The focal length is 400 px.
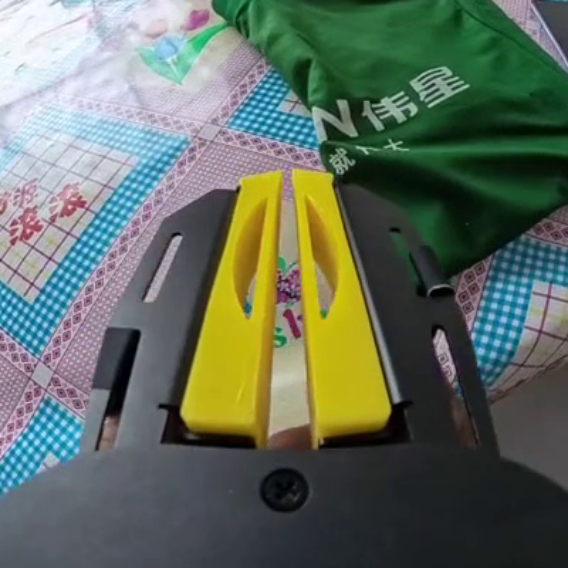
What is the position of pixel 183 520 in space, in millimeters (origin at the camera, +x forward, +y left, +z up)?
(50, 13, -33)

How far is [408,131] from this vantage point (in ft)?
1.05

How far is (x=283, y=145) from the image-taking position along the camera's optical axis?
36.4cm

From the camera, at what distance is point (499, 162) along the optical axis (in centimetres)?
29.6

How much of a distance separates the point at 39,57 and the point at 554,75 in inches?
28.47

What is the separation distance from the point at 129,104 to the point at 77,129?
2.87 inches

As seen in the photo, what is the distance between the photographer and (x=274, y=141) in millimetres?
368

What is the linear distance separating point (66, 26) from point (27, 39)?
0.09 meters

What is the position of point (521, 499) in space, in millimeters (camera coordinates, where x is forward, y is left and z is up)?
(49, -33, -33)

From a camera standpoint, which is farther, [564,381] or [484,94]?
[564,381]

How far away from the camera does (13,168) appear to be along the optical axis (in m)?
0.42

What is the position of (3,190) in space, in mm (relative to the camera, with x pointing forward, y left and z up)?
(406, 337, 92)

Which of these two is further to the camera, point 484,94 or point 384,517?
point 484,94

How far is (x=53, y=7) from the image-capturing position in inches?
22.70

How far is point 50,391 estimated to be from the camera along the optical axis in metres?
0.31

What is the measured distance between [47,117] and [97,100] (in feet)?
0.25

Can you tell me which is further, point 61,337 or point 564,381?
point 564,381

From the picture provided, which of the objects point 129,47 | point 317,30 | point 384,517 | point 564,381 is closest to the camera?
point 384,517

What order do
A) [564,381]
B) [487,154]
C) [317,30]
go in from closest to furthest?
[487,154], [317,30], [564,381]

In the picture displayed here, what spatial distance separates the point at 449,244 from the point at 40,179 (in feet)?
1.41

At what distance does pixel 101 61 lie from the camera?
467 millimetres

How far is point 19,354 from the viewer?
1.081ft

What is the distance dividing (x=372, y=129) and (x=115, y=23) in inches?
18.42
